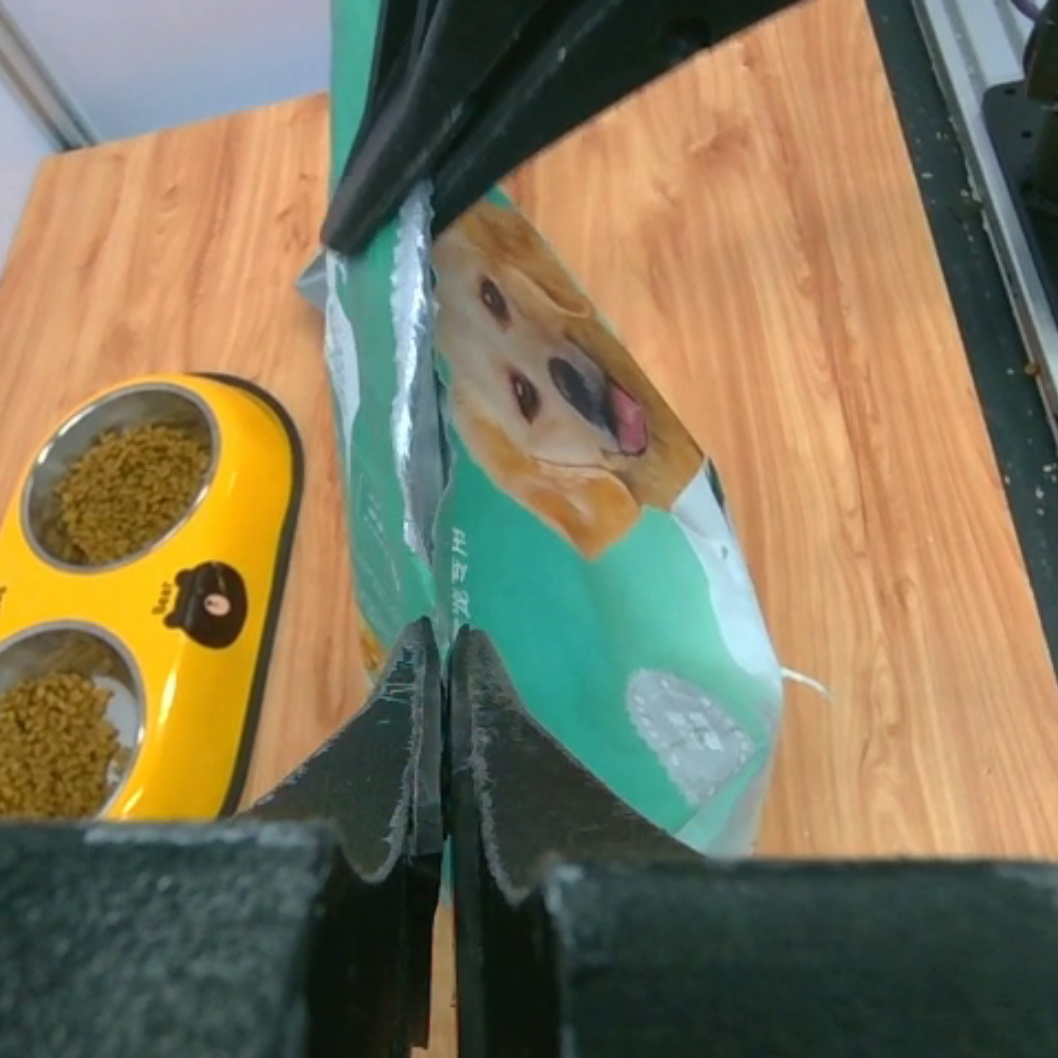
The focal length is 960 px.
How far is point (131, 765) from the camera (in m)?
0.494
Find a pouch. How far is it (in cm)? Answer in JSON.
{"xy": [541, 530], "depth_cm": 23.0}
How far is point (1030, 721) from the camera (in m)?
0.430
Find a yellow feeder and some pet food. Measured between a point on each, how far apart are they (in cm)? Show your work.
Yellow feeder: pixel (150, 622), depth: about 53.0 cm
Pet food: pixel (133, 483), depth: about 61.4 cm
Gap across the image: about 9.1 cm
Depth gap = 61.4 - 53.0 = 8.4 cm
Straight-line distance = sqrt(gap across the image^2 + depth gap^2) = sqrt(9.1^2 + 8.4^2) = 12.4 cm
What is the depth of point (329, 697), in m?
0.532
